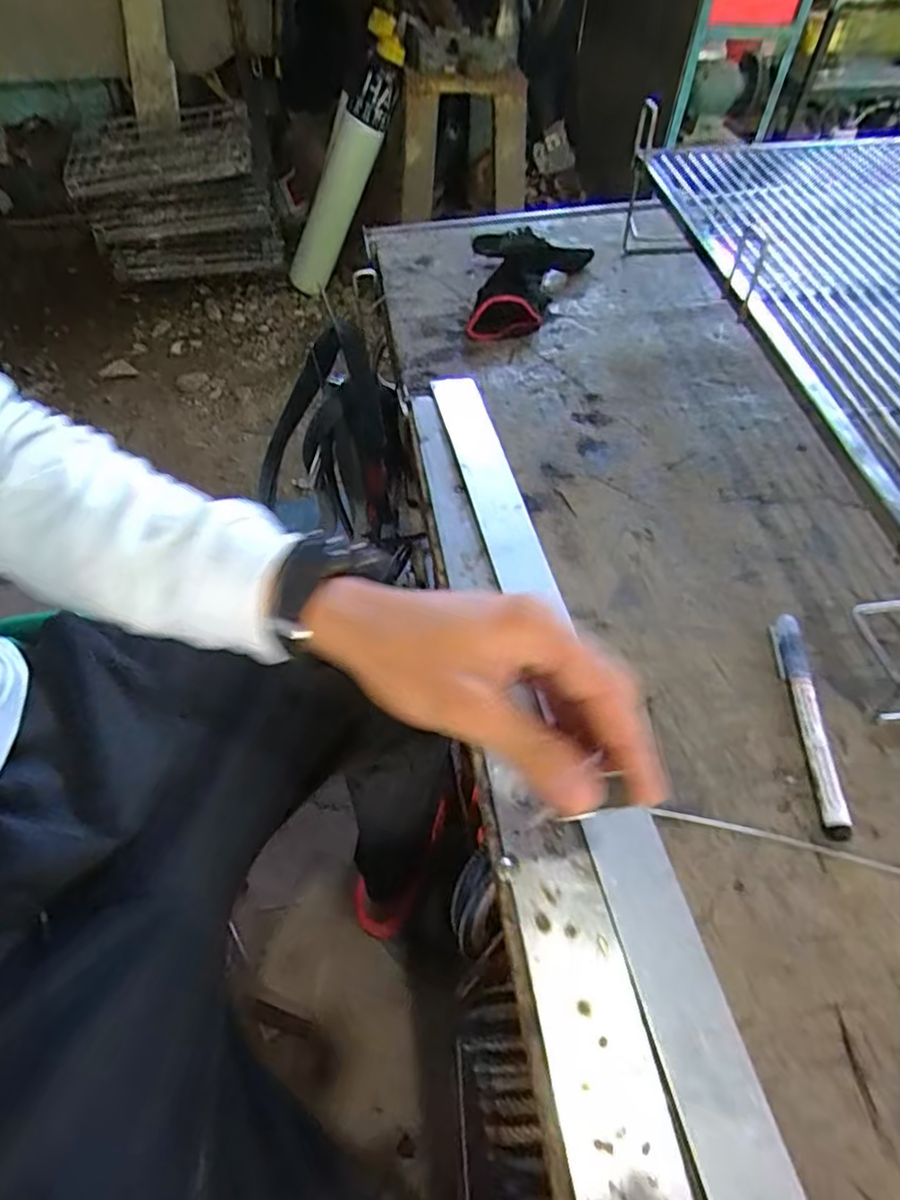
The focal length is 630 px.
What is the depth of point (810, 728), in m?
0.36
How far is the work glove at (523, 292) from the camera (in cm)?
65.8
